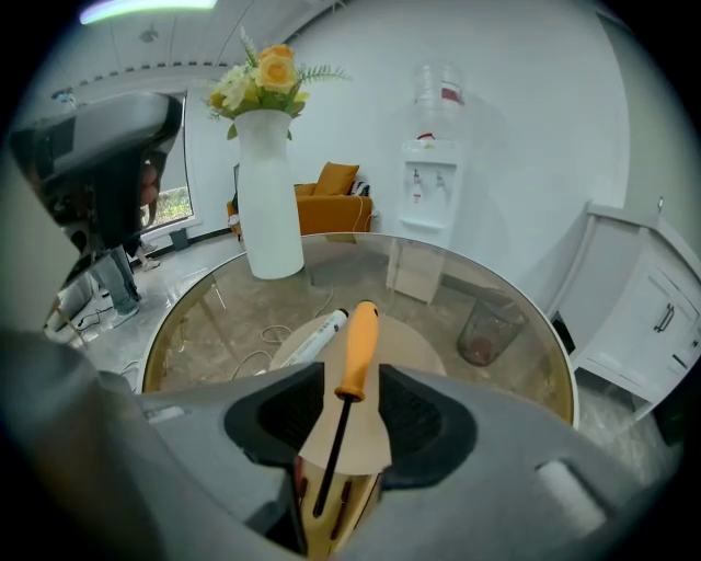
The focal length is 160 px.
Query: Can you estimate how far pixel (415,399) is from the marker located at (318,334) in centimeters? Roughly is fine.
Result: ~10 cm
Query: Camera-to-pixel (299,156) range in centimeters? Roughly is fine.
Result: Its depth is about 152 cm.
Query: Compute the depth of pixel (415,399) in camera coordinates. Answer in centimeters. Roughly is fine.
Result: Depth: 6 cm.
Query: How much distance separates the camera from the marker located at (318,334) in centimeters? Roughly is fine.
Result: Estimated at 14 cm.
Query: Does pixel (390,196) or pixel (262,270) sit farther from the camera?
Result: Pixel (390,196), by depth.
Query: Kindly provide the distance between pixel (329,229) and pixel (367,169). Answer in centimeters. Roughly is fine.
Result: About 61 cm apart.
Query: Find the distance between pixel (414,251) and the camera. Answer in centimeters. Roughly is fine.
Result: Its depth is about 42 cm.
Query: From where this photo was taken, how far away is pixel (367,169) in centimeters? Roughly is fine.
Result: It's about 113 cm away.
